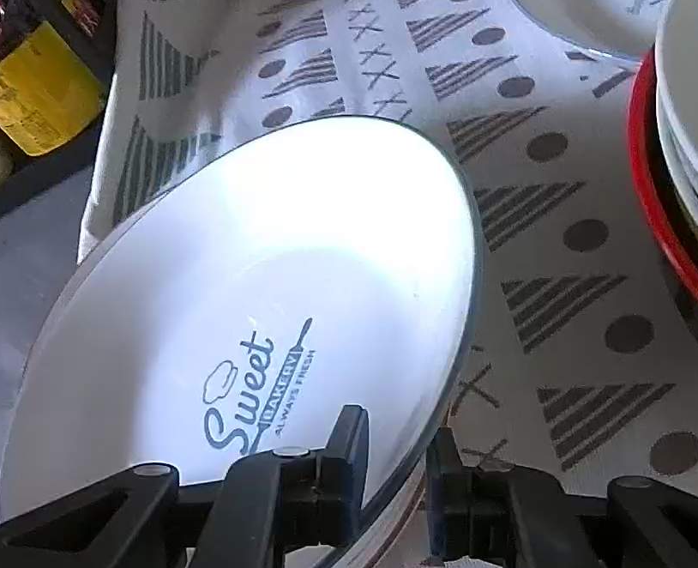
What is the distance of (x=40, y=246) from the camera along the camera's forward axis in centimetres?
37.8

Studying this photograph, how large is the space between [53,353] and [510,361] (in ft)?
0.543

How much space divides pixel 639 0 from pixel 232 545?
0.320 m

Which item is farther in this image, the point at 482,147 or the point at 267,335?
the point at 482,147

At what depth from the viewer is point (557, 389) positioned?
0.212 metres

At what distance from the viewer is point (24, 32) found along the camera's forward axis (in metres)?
0.317

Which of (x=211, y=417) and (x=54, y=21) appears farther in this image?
(x=54, y=21)

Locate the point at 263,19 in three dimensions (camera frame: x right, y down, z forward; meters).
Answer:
(-0.059, -0.175, 0.397)

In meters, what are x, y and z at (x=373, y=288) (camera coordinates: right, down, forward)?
(0.007, 0.001, 0.188)

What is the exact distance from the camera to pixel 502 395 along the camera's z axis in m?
0.218

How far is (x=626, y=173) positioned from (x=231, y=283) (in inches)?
6.31

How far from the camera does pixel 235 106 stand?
1.174 feet

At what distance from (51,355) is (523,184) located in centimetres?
19.7

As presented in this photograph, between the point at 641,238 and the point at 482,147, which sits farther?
the point at 482,147

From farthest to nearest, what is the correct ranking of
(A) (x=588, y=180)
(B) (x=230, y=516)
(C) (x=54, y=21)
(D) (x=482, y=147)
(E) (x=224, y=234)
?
(C) (x=54, y=21)
(D) (x=482, y=147)
(A) (x=588, y=180)
(E) (x=224, y=234)
(B) (x=230, y=516)

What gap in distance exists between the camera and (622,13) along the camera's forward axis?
28.2 centimetres

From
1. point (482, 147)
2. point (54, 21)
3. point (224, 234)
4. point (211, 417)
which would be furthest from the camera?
point (54, 21)

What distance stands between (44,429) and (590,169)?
9.14 inches

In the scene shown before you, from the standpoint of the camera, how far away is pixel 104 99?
370 mm

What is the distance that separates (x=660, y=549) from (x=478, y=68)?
0.276 meters

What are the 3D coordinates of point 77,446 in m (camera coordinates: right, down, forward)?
(-0.095, 0.056, 0.203)

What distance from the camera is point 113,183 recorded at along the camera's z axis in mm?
339

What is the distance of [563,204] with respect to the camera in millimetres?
245
